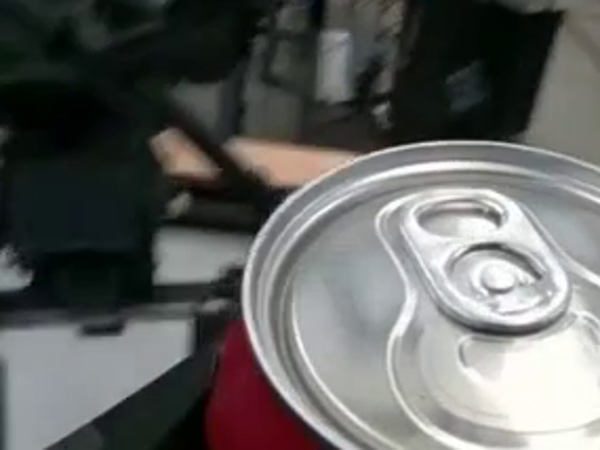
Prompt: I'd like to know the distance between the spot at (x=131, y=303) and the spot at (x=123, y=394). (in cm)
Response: 16.6 centimeters

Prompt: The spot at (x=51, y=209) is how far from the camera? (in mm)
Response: 313 millimeters

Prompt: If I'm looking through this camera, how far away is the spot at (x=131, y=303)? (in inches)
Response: 12.9 inches

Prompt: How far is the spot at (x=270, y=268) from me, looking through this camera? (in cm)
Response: 8.1 centimeters

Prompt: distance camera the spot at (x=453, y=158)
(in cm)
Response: 9.1 centimeters

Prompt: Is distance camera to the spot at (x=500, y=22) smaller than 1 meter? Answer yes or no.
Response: no

